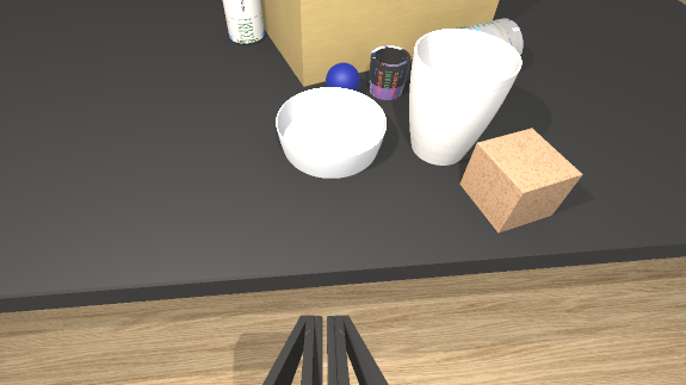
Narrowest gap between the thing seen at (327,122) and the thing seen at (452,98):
2.4 centimeters
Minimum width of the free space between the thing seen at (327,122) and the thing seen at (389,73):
4.3 centimeters
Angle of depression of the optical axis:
50 deg
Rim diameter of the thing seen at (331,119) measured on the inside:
11.4 centimeters
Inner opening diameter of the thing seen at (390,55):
3.8 centimeters
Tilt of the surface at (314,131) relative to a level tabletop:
0 deg
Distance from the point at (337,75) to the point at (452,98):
16.7 centimeters
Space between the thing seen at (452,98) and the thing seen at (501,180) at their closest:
1.5 centimeters
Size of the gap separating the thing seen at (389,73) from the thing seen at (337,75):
1.3 centimeters
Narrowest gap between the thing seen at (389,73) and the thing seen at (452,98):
5.2 centimeters
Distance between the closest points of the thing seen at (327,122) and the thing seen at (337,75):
1.3 centimeters
